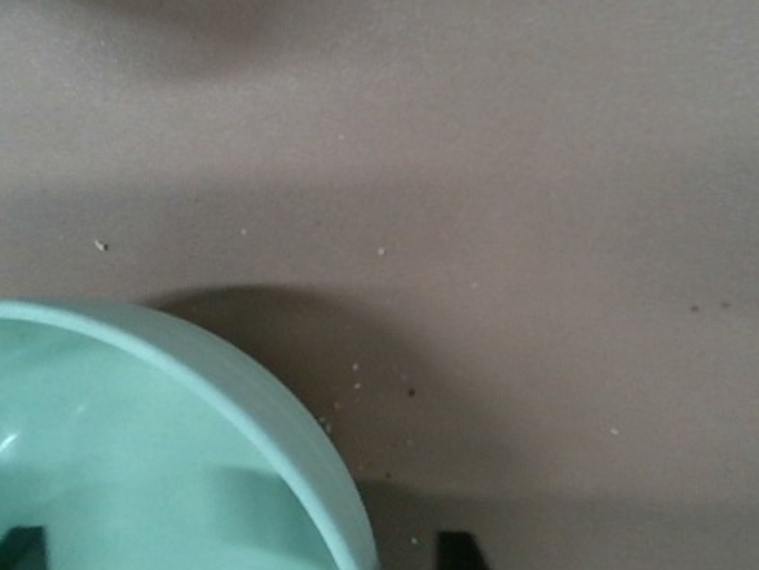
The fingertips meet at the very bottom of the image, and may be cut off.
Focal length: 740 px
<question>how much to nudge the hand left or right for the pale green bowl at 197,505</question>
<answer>1.5 cm left.</answer>
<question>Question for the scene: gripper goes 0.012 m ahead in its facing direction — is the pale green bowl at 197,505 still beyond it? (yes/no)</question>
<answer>Yes.</answer>
